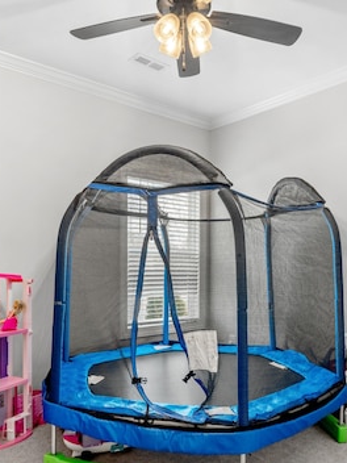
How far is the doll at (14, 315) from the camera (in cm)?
300.7
